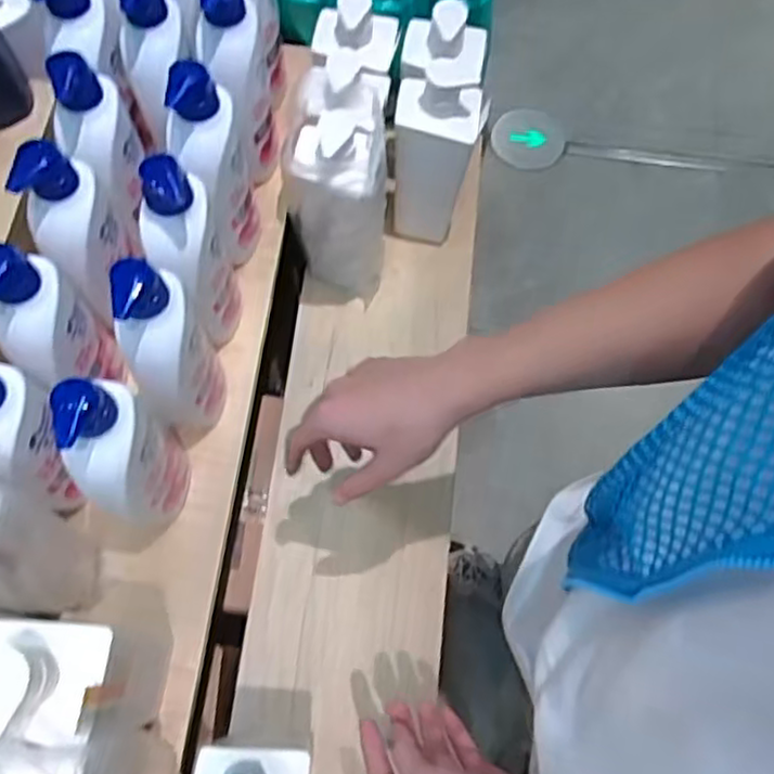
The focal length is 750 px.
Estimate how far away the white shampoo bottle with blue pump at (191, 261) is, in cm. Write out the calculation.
Edges: (150, 155), (220, 348)
Actual size ≈ 17.3 cm
Size in the image = √((220 − 150)² + (348 − 155)²) = 205 px
Depth = focal length × actual size ÷ size in the image = 750 × 17.3 ÷ 205 = 63.3 cm
